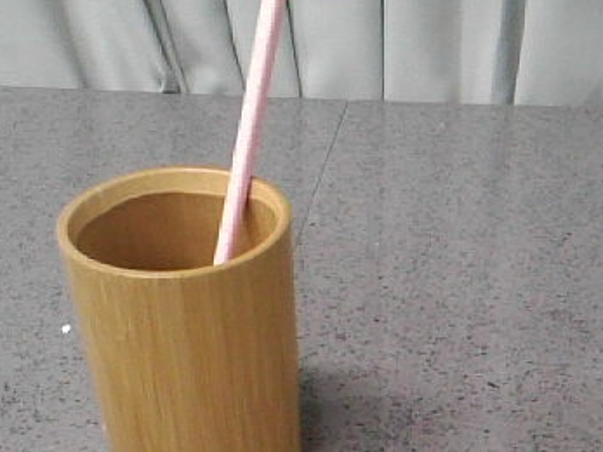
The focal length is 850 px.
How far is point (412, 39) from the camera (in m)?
0.694
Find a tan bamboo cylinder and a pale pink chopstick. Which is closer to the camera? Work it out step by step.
Tan bamboo cylinder: pixel (190, 341), depth ≈ 28.8 cm
Pale pink chopstick: pixel (237, 202), depth ≈ 31.7 cm
Comparison: 28.8 < 31.7
Answer: tan bamboo cylinder
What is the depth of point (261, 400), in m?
0.318
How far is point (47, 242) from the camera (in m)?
0.548
